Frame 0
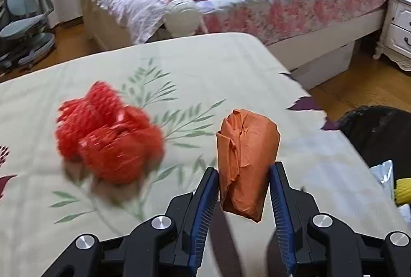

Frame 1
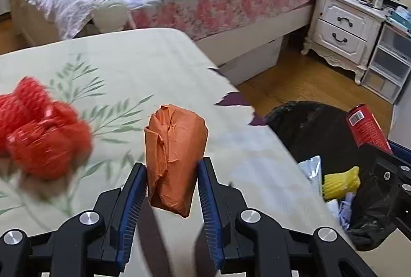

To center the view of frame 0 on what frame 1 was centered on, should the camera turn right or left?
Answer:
right
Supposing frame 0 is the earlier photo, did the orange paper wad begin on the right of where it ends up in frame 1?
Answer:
yes
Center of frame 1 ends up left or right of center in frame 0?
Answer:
right
